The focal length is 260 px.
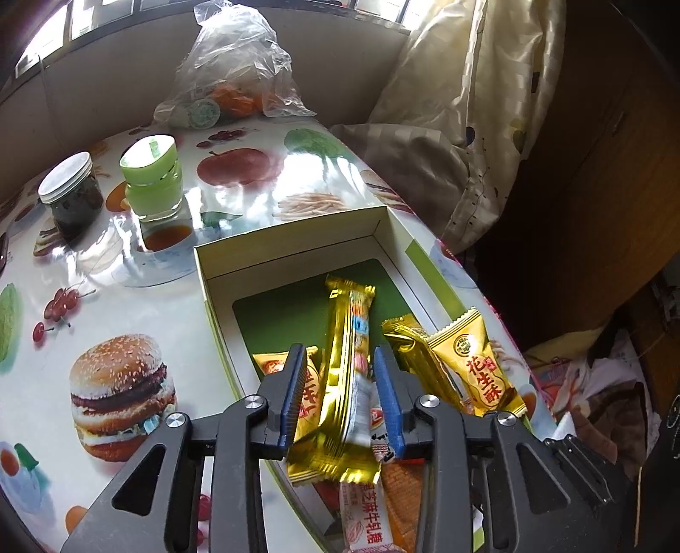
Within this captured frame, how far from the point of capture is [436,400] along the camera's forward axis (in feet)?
0.252

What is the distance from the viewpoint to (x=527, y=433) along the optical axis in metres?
0.055

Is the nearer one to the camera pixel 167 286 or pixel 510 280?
pixel 167 286

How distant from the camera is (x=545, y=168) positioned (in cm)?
46.3

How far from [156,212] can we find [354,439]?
22.4 cm

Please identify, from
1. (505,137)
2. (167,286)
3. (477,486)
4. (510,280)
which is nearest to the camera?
(477,486)

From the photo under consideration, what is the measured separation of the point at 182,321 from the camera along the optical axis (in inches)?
5.99

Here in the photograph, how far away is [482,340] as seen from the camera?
14.3 cm

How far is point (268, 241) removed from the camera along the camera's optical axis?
0.168 m

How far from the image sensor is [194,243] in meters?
0.187

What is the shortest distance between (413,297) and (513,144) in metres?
0.475

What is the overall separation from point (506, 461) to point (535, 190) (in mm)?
744

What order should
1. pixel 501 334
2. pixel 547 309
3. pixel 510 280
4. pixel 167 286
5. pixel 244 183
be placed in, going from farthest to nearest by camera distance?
pixel 510 280 → pixel 547 309 → pixel 244 183 → pixel 501 334 → pixel 167 286

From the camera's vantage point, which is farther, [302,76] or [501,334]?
[302,76]

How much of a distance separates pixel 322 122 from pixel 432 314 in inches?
20.49

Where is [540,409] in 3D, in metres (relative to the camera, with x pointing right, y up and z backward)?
(0.188, -0.114, -0.168)

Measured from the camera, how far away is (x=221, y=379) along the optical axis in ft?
0.459

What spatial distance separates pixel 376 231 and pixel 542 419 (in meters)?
0.237

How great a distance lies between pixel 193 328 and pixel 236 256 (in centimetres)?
5.6

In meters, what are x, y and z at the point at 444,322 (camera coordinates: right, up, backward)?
(0.079, -0.027, -0.182)

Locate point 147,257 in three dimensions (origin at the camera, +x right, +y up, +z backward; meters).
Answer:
(-0.154, 0.023, -0.170)

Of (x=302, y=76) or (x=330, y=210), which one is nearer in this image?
(x=330, y=210)

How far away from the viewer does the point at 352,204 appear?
247 millimetres
